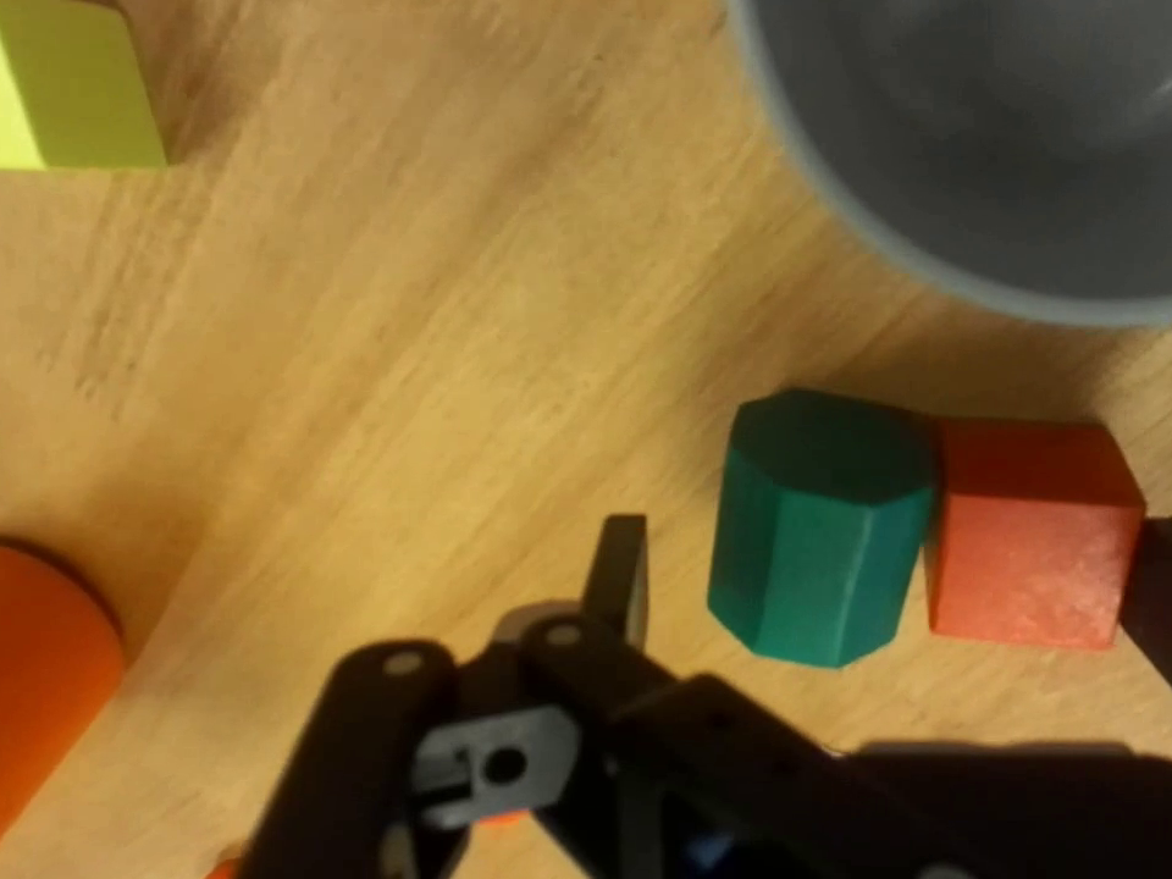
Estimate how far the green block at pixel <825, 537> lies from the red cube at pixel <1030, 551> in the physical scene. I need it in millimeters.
35
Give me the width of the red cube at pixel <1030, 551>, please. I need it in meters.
0.033
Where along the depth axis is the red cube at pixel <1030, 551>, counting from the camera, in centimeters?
15.2
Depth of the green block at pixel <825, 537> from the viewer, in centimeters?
14.9
